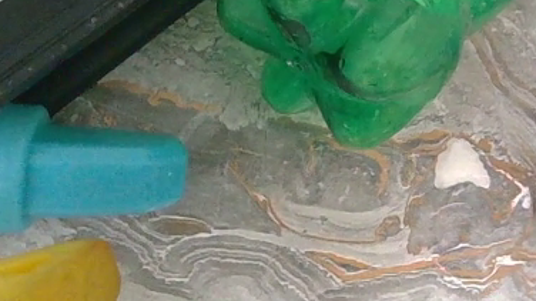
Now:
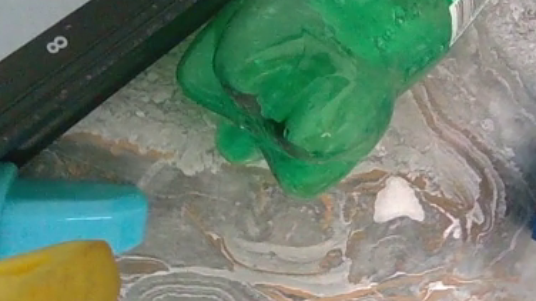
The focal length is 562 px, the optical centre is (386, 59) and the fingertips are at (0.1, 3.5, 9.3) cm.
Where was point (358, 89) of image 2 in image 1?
[423, 18]
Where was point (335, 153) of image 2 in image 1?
[397, 91]
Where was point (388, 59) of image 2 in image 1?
out of view
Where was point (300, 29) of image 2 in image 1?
out of view
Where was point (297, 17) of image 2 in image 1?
out of view
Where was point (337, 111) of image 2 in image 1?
[399, 43]
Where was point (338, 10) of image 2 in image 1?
out of view
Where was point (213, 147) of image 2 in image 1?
[258, 99]
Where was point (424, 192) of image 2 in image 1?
[490, 156]
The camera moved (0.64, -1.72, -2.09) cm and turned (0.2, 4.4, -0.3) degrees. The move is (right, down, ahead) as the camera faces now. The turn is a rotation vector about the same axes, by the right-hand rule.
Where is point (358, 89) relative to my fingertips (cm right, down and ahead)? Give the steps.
In image 1: (423, 18)
Lens distortion: small
Corrected for the turn = (423, 18) rotated by (-0.2, -4.4, 0.3) degrees = (380, 20)
Shift in y = 20 - 89 = -69 px
Pixels from centre = 20 - 59 = -39 px
Depth = (focal length · move down - pixels from centre · move ahead) / shift = (562 · (-1.72) - (-39) · (-2.09)) / (-69) = (-966.64 - 81.51) / (-69) = -1048.15 / (-69) = 15.2 cm
Right of the camera = (x - centre x) · depth / focal length = (358 - 386) · 15.2 / 562 = -0.8 cm
Down from the camera = (y - centre y) · depth / focal length = (89 - 59) · 15.2 / 562 = 0.8 cm
Offset = (right, down, depth) - fingertips = (-0.8, 0.8, 15.2) - (0.1, 3.5, 9.3) = (-0.9, -2.7, 5.9) cm
Between the fingers? no
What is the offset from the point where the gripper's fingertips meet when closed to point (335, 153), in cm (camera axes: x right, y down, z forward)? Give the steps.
In image 1: (397, 91)
Lens distortion: small
Corrected for the turn = (397, 91) rotated by (-0.2, -4.4, 0.3) degrees = (354, 93)
Shift in y = 93 - 153 = -60 px
Pixels from centre = 93 - 59 = 34 px
Depth = (focal length · move down - pixels from centre · move ahead) / shift = (562 · (-1.72) - 34 · (-2.09)) / (-60) = (-966.64 - (-71.06)) / (-60) = -895.58 / (-60) = 14.9 cm
Right of the camera = (x - centre x) · depth / focal length = (335 - 386) · 14.9 / 562 = -1.4 cm
Down from the camera = (y - centre y) · depth / focal length = (153 - 59) · 14.9 / 562 = 2.5 cm
Offset = (right, down, depth) - fingertips = (-1.4, 2.5, 14.9) - (0.1, 3.5, 9.3) = (-1.5, -1.0, 5.6) cm
Between the fingers? no
